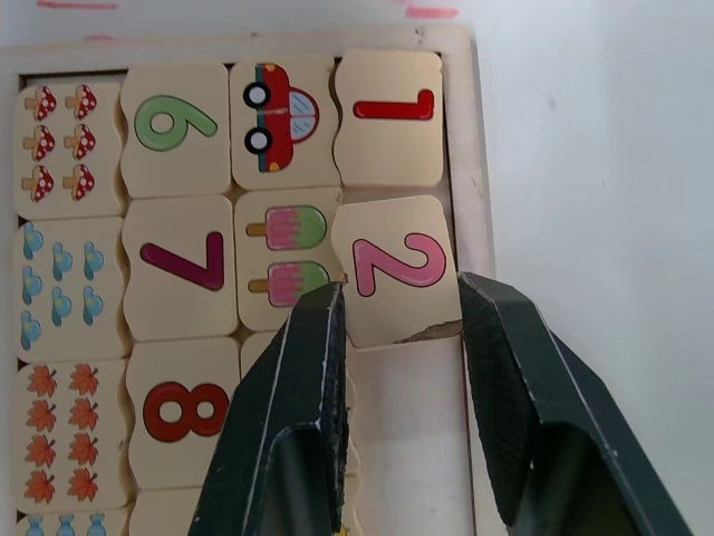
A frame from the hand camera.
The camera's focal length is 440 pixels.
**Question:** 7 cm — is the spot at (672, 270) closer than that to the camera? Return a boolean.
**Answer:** false

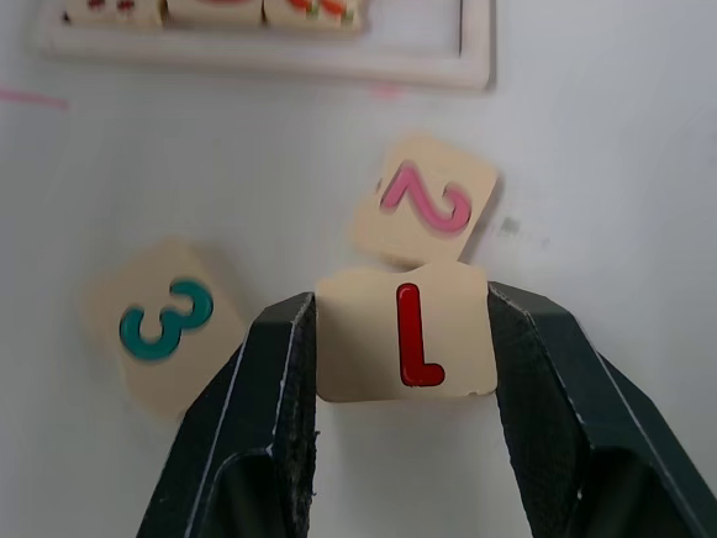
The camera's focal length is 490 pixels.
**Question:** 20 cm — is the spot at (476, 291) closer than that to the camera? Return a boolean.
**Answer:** true

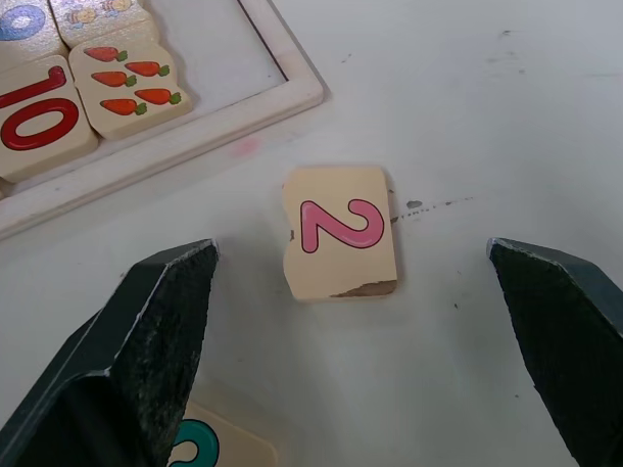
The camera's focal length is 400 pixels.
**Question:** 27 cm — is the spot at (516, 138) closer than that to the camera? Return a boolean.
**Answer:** true

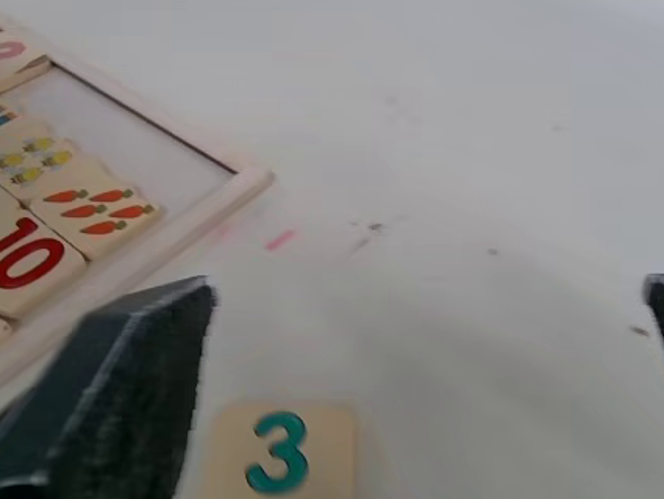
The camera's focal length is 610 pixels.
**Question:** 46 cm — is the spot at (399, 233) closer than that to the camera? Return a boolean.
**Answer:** true

